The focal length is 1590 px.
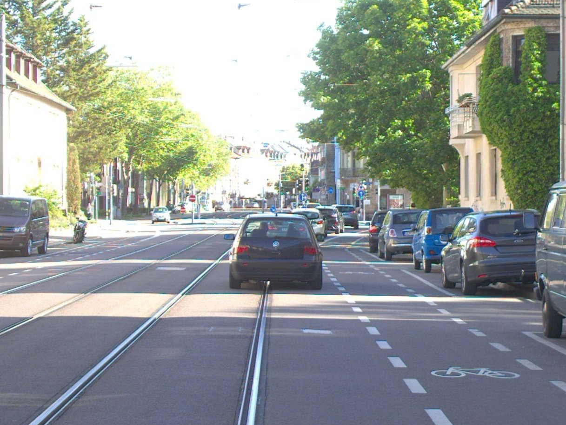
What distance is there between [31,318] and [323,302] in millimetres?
5814

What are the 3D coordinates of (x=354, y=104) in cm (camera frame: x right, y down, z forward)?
(290, -436, 6450)

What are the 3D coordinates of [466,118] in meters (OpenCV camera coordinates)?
(6.90, -3.53, 59.88)

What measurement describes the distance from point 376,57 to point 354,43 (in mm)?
1819

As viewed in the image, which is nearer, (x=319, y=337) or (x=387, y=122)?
(x=319, y=337)

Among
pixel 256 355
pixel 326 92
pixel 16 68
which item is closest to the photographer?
pixel 256 355

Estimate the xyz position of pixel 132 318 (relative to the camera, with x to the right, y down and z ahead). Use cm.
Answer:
(-205, 144, 2174)

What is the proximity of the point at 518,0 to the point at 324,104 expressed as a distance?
14252 millimetres

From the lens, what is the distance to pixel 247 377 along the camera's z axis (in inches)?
571

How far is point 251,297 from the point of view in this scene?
2695cm

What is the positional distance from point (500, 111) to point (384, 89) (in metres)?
19.3

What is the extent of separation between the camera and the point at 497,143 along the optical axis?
54160 mm

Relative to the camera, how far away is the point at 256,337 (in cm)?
1871

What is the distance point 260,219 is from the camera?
93.6ft

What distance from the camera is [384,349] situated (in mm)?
17688

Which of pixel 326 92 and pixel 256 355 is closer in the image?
pixel 256 355

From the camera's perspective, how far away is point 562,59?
148ft

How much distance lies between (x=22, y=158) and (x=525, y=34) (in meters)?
35.8

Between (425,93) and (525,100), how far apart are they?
687 inches

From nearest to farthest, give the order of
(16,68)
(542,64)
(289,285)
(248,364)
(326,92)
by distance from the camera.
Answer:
(248,364), (289,285), (542,64), (326,92), (16,68)

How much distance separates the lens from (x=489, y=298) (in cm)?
2790

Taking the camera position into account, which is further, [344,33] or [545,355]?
[344,33]

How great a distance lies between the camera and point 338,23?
67344mm
